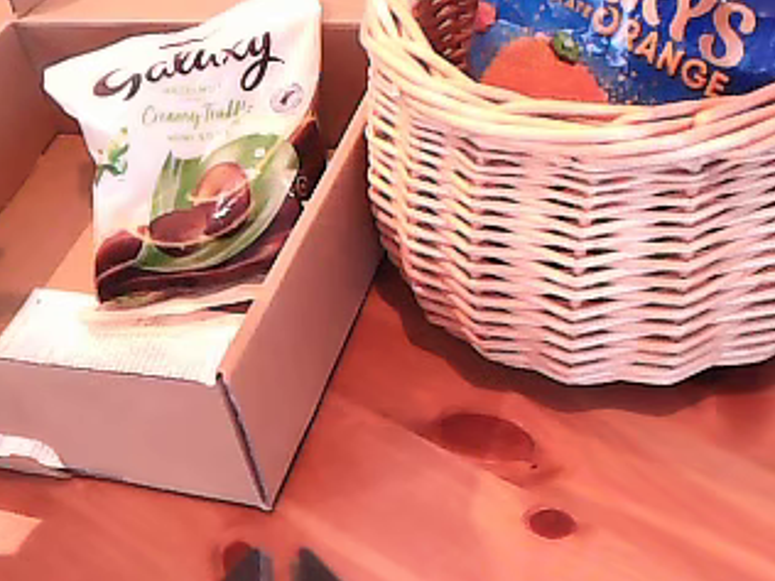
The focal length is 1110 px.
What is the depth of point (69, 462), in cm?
39.6
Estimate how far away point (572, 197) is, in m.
0.315
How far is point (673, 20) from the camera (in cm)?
32.4
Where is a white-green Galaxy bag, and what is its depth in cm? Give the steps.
Pixel: (199, 153)
Edge pixels: (177, 31), (240, 261)
Size in the image = √((240 - 177)² + (261 - 31)²) = 238 px
Actual size ≈ 10.2 cm
Depth = focal length · actual size / size in the image = 1110 · 10.2 / 238 = 47.6 cm
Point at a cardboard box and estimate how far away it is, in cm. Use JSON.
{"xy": [38, 405], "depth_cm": 37.2}
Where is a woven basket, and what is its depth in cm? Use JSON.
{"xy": [638, 226], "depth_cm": 31.8}
